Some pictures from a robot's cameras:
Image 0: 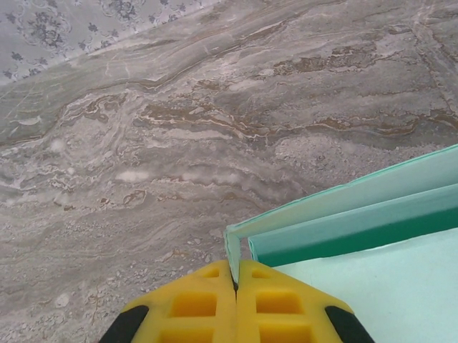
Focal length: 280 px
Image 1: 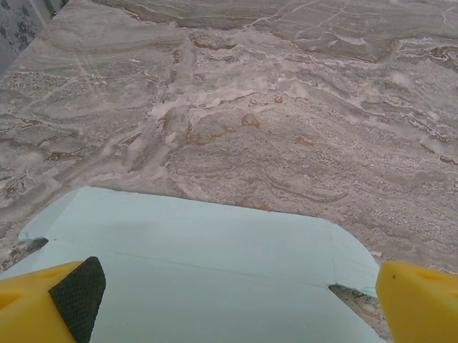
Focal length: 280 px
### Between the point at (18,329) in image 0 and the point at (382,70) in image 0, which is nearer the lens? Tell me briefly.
the point at (18,329) in image 0

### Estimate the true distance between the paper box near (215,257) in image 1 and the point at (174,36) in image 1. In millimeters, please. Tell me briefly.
Roughly 245 millimetres.

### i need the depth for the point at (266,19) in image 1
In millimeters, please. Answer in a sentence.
I'd estimate 311 millimetres.

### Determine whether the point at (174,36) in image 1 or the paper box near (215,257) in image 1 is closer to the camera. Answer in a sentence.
That's the paper box near (215,257) in image 1.

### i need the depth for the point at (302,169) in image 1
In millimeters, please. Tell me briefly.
Roughly 188 millimetres.

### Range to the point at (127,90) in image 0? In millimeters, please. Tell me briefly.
Somewhere near 344 millimetres.

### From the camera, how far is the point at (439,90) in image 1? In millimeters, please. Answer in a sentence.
The camera is 231 millimetres from the point at (439,90) in image 1.

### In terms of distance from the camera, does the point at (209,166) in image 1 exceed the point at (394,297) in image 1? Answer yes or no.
yes

